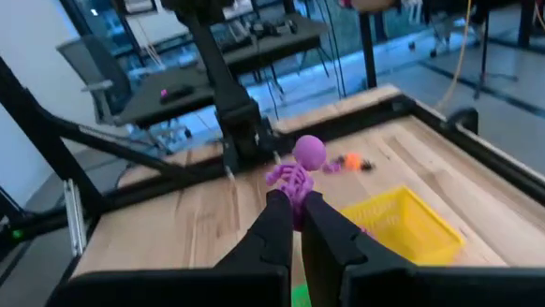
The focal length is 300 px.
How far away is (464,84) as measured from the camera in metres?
2.40

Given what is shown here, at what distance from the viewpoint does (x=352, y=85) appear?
287.1 centimetres

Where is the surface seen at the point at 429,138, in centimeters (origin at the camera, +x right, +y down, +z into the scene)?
(30.1, -3.0, 57.7)

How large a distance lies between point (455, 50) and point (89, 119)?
12.694 feet

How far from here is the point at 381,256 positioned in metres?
0.06

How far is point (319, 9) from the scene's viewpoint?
10.274ft

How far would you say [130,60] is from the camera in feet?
10.65

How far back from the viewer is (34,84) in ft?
9.26

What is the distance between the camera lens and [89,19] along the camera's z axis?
311.3cm

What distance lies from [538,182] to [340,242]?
0.48 meters

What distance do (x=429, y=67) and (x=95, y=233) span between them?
3.04m

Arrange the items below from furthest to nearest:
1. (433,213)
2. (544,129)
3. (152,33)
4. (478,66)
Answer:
1. (152,33)
2. (478,66)
3. (544,129)
4. (433,213)

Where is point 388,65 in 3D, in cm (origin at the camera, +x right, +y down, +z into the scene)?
(121.2, -92.7, 315.2)

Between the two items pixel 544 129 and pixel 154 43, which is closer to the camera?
pixel 544 129

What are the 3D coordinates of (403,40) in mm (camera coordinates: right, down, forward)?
(1470, -1270, 3378)

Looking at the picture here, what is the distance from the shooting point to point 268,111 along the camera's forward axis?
2918mm

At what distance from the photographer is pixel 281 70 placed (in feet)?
11.40

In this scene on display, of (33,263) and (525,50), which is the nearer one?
(33,263)

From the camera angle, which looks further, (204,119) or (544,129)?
(204,119)

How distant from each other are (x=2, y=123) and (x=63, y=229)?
271.8cm

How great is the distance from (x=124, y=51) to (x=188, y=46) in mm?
811

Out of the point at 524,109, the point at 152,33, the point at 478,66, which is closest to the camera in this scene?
the point at 524,109

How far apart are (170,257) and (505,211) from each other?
502 mm
